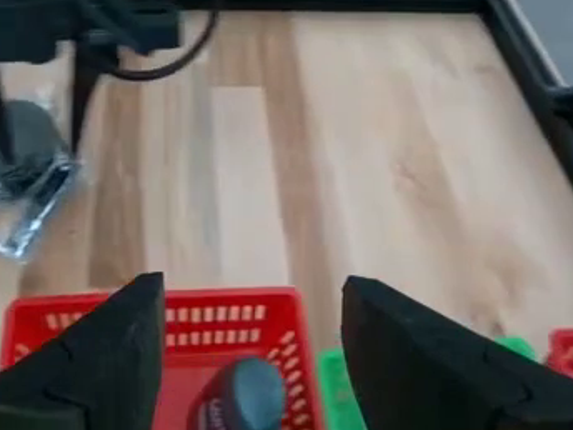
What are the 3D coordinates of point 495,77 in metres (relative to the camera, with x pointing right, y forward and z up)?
(0.181, 0.506, 0.122)

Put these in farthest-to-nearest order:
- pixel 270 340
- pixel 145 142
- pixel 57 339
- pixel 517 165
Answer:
pixel 517 165 > pixel 145 142 > pixel 270 340 > pixel 57 339

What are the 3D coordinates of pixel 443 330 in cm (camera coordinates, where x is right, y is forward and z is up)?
(2.2, 8.3, -1.7)

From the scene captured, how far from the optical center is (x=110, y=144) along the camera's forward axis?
1.294ft

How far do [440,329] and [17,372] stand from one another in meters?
0.06

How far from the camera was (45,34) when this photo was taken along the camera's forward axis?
0.764 ft

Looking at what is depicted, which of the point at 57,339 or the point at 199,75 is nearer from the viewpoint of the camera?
the point at 57,339

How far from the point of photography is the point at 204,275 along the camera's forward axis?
13.73 inches

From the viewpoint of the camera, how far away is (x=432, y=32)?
531 millimetres

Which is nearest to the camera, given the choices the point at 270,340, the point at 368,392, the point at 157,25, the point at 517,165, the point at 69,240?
the point at 368,392

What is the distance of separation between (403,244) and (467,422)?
32.6 centimetres

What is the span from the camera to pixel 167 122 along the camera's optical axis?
1.363 feet

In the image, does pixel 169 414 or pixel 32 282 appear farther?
pixel 32 282

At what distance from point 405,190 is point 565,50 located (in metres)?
1.94

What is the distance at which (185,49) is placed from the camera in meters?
0.47

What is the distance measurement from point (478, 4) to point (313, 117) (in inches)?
9.17

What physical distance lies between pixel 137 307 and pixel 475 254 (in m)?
0.35

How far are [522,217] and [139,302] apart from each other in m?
0.39

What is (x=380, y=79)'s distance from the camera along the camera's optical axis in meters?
0.48

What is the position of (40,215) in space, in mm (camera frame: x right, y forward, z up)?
(-168, 347, -1)

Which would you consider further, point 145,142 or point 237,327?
point 145,142

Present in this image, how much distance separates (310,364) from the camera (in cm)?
26.9

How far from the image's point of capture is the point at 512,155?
454 mm
